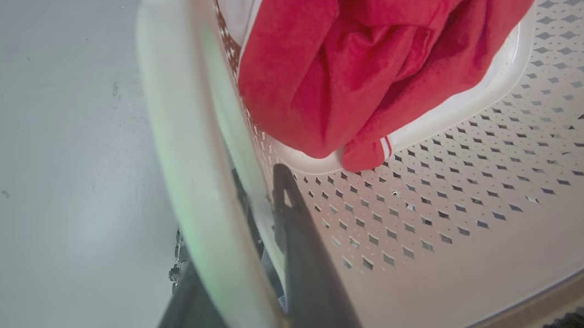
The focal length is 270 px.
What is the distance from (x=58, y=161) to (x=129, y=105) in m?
0.16

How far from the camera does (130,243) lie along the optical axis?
0.48 metres

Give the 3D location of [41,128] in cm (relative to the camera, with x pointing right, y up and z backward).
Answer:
(-39.0, 5.5, -37.6)

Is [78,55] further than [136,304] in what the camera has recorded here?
No

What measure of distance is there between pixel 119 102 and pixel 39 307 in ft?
1.49

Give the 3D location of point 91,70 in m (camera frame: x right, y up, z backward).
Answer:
(-0.297, 0.140, -0.367)

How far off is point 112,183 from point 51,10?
0.890ft

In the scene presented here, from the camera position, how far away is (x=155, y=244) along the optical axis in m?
0.47

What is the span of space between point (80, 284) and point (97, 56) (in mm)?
429

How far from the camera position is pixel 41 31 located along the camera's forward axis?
33.4cm

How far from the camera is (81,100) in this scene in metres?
0.38

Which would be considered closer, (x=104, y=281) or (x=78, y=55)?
(x=78, y=55)

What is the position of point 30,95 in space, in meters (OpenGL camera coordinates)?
(-0.391, 0.103, -0.357)

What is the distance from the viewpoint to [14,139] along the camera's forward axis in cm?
37.1

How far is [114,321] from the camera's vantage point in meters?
0.52

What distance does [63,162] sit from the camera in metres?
0.40

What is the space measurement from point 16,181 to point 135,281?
270 millimetres

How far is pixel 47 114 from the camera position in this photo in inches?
14.64

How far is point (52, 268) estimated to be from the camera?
17.96 inches

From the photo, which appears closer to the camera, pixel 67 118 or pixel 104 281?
pixel 67 118

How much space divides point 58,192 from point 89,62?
0.23 meters
